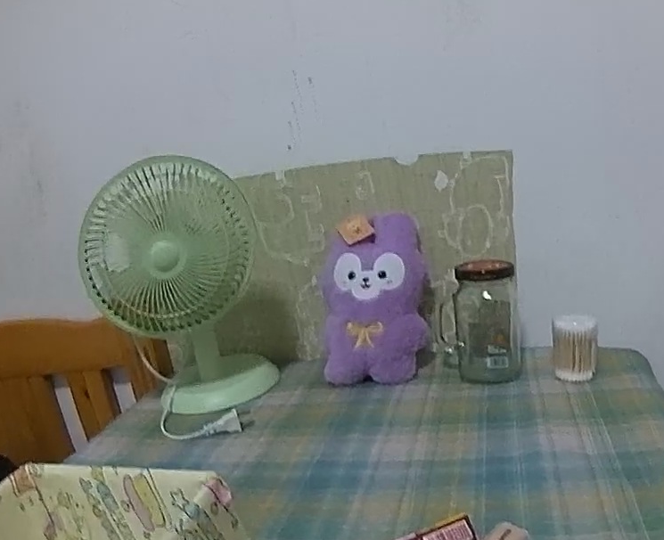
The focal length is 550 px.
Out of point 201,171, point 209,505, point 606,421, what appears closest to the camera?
point 209,505

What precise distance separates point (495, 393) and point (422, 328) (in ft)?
0.43

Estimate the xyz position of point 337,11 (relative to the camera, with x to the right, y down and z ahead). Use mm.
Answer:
(-11, -371, 724)

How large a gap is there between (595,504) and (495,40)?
1.932 feet

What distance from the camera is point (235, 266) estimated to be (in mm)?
655

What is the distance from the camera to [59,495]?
36.6 centimetres

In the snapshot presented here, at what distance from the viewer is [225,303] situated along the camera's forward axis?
667 millimetres

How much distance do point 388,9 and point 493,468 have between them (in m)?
0.61

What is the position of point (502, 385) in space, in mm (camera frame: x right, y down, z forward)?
(202, 136, 621)

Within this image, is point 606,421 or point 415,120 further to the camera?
point 415,120

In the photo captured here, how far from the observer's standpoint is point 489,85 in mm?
688

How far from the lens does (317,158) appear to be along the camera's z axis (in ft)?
2.52

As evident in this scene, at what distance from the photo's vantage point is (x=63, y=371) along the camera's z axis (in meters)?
0.94

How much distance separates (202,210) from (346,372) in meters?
0.27

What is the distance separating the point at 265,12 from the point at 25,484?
2.196 feet

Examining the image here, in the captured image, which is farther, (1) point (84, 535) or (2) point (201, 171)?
(2) point (201, 171)

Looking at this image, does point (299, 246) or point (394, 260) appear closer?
point (394, 260)

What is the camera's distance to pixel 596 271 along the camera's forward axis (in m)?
0.69

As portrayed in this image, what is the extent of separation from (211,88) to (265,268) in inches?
11.40

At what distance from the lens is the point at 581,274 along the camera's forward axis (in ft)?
2.28

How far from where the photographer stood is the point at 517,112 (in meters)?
0.69

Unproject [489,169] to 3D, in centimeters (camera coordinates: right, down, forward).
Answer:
(20.3, -13.9, 70.9)

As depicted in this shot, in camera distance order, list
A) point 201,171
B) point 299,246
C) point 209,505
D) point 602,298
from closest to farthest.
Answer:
1. point 209,505
2. point 201,171
3. point 602,298
4. point 299,246
